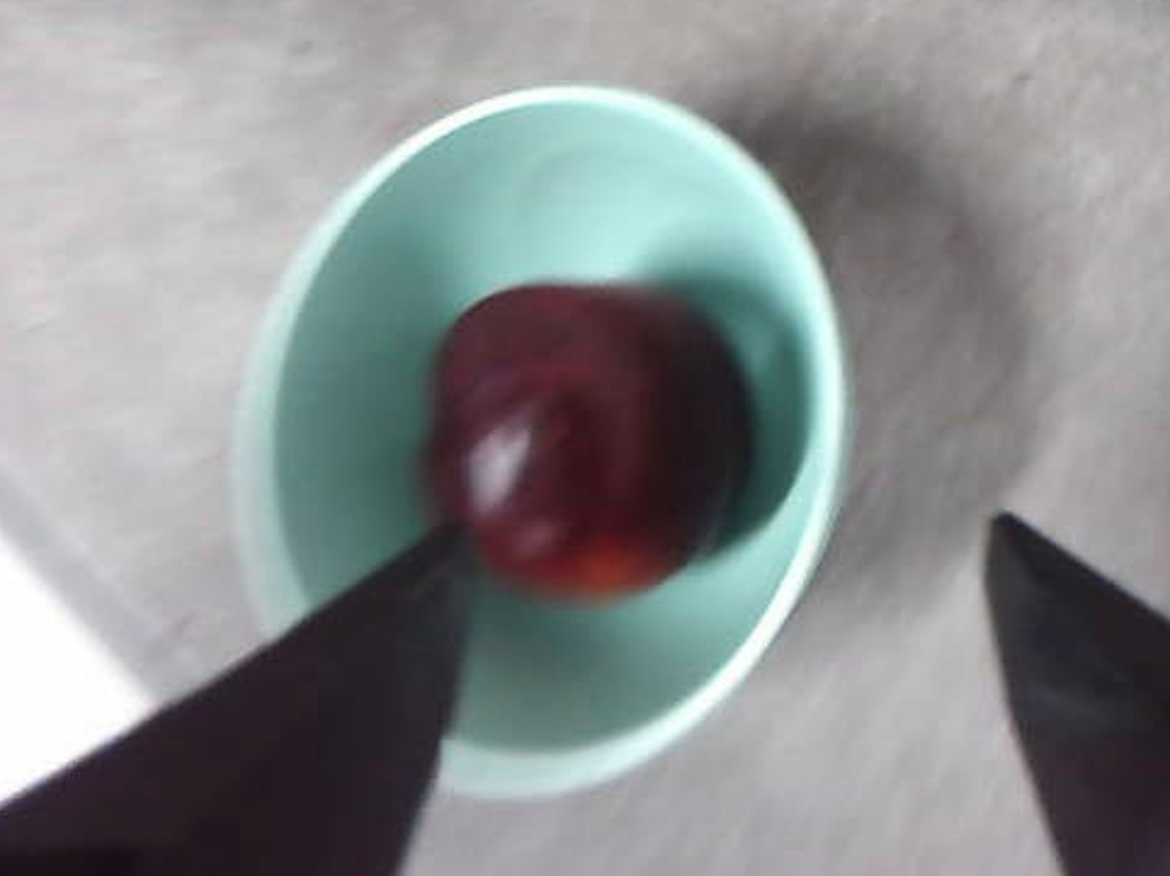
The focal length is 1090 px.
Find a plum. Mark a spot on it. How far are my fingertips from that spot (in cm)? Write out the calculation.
Where the fingertips would meet: pixel (734, 552), depth ~ 12.3 cm
Plum: pixel (591, 421), depth ~ 19.1 cm
Forward = object depth - fingertip depth = 19.1 - 12.3 = 6.8 cm
Right of the fingertips ~ -2.5 cm
Down from the fingertips ~ -0.7 cm
Total distance = sqrt(forward**2 + right**2 + down**2) = sqrt(6.8**2 + (-2.5)**2 + (-0.7)**2) = 7.3 cm
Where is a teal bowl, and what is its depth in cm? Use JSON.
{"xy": [547, 183], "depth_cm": 21.8}
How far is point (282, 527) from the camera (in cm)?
19.8
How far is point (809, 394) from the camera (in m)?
0.219
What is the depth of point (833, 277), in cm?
23.4
